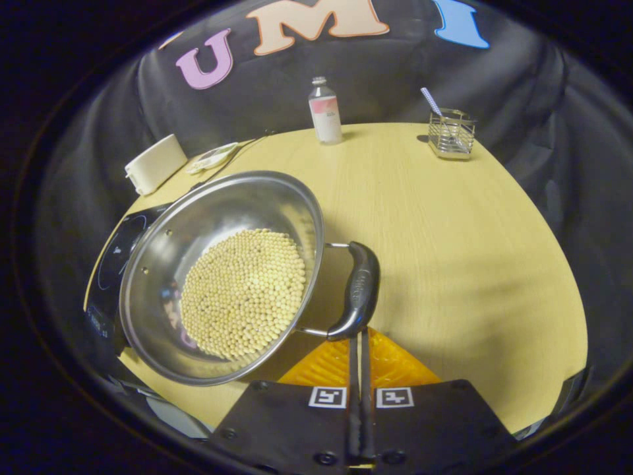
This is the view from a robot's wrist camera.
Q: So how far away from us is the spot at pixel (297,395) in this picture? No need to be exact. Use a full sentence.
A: The photo places the spot at pixel (297,395) at a depth of 0.06 m.
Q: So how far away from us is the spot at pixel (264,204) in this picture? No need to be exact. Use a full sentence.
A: The photo places the spot at pixel (264,204) at a depth of 0.26 m.
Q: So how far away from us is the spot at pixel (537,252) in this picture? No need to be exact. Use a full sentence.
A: The photo places the spot at pixel (537,252) at a depth of 0.16 m.
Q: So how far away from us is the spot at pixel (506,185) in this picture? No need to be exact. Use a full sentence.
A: The photo places the spot at pixel (506,185) at a depth of 0.25 m.
